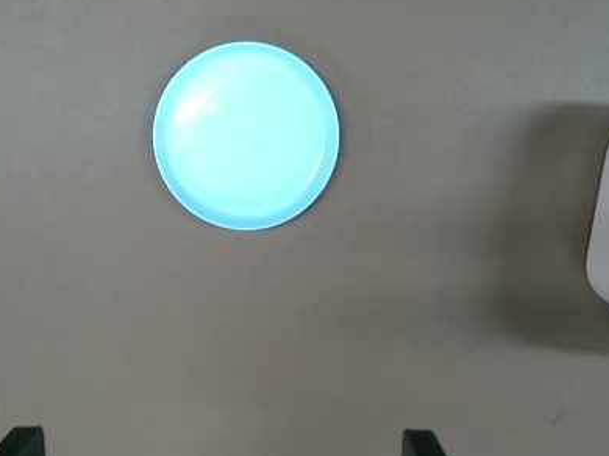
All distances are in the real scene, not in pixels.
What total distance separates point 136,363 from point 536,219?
0.451 meters

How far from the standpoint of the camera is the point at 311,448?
670 mm

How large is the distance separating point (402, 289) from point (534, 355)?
0.162 m

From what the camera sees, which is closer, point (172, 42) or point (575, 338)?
point (172, 42)

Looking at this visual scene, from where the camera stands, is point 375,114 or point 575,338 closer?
point 375,114

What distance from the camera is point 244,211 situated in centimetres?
62.2

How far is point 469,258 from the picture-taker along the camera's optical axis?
64.9 centimetres

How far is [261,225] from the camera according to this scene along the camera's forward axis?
2.022 feet

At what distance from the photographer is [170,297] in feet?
2.096

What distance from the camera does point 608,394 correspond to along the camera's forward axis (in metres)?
0.677

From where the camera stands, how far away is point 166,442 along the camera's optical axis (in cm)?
66.1

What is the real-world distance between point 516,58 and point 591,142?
4.59 inches

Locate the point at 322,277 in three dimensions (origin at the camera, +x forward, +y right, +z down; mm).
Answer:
(644, 18, 52)

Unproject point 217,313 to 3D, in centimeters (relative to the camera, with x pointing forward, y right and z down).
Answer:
(64.4, -9.3, 9.1)

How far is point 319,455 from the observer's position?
2.201ft

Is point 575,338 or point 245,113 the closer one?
point 245,113

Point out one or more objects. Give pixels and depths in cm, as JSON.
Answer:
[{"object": "light blue plate", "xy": [247, 135], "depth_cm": 61.4}]

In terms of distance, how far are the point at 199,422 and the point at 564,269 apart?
0.425 meters
